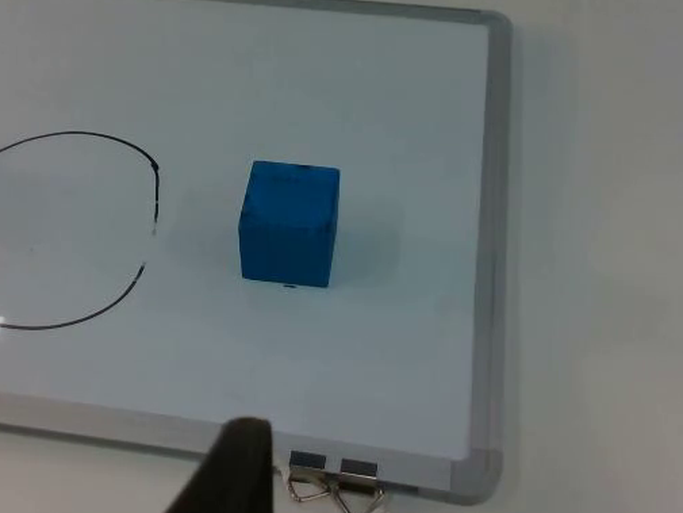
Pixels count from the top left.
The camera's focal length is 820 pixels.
In terms of distance from the camera, does point (383, 416) exceed point (556, 232)? -> No
whether point (513, 179) is farther from the viewer than point (402, 309) -> Yes
At what distance from the camera does point (187, 196) appear in millimetres? Just the number. -> 514
Please tell me the depth of point (138, 164) as seen from the camera. Use millimetres. Just the number. -> 532
